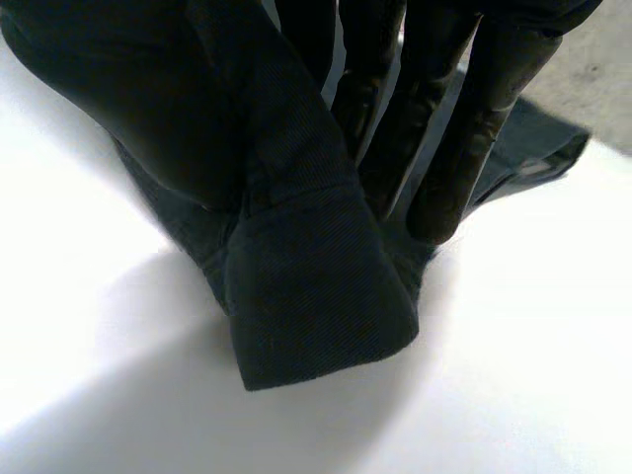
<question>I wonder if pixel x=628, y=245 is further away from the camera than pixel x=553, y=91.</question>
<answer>No</answer>
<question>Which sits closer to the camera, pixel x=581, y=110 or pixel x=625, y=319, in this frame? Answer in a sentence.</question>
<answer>Of the two, pixel x=581, y=110 and pixel x=625, y=319, the one nearest the camera is pixel x=625, y=319.</answer>
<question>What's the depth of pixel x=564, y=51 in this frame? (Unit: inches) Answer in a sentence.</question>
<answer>From the lens, pixel x=564, y=51 is about 22 in away.</answer>
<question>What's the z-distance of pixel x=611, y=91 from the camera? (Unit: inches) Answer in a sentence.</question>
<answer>The camera's distance to pixel x=611, y=91 comes out to 21 in.</answer>
